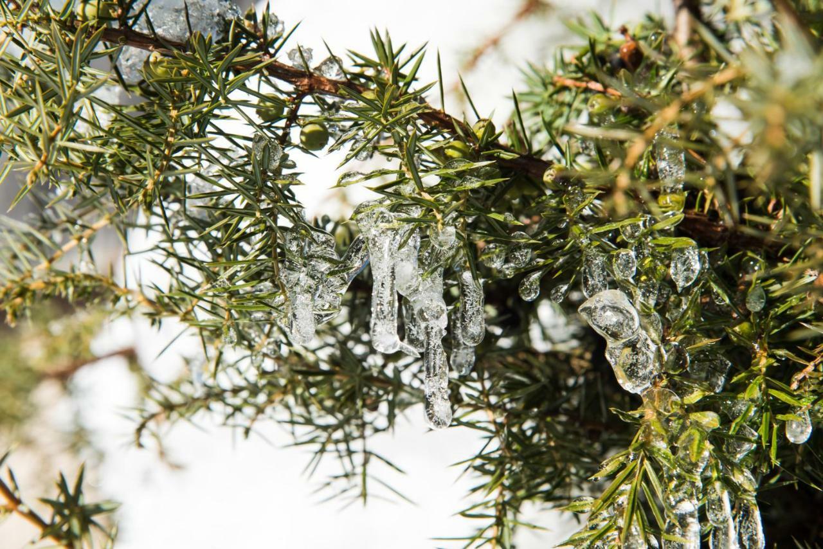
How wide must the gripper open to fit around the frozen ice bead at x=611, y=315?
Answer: Probably around 1.3 centimeters.
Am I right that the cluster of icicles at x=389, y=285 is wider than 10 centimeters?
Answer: no
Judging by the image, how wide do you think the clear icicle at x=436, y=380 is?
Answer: Just about 0.6 centimeters.
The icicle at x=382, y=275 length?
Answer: That's around 3.5 centimeters.
